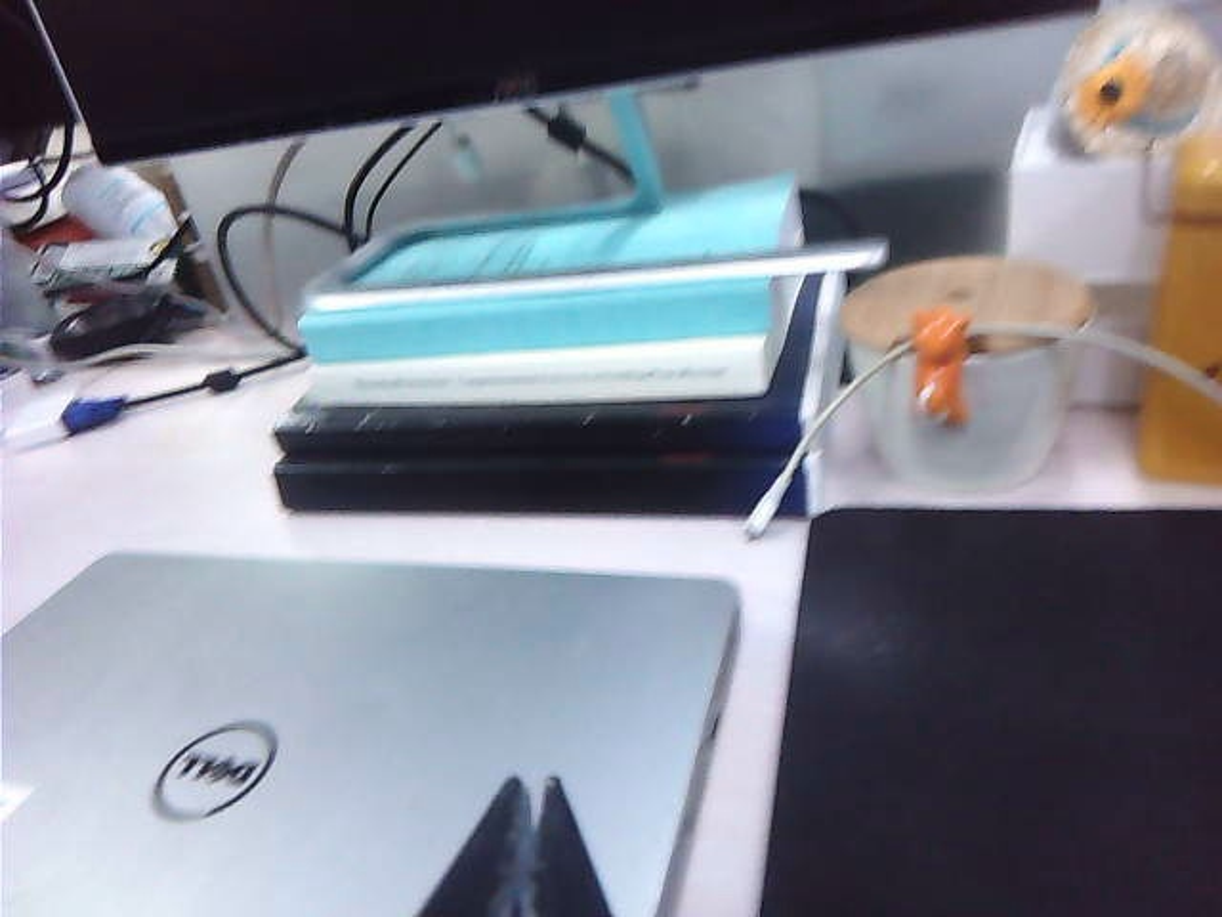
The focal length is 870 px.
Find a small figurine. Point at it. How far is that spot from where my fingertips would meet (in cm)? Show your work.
Where the fingertips would meet: at (540, 793), depth ≈ 9.6 cm
Small figurine: at (940, 329), depth ≈ 33.6 cm
Ahead = object depth − fingertip depth = 33.6 − 9.6 = 24.0 cm
Right of the fingertips ≈ 13.2 cm
Down from the fingertips ≈ -8.6 cm
Distance = √(ahead² + right² + down²) = √(24.0² + 13.2² + (-8.6)²) = 28.7 cm
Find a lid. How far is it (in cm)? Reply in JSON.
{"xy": [986, 287], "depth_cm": 39.0}
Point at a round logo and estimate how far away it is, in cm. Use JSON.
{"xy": [222, 765], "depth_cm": 30.0}
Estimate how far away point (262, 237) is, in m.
0.71
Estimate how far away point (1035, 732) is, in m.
0.28
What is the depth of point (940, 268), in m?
0.42
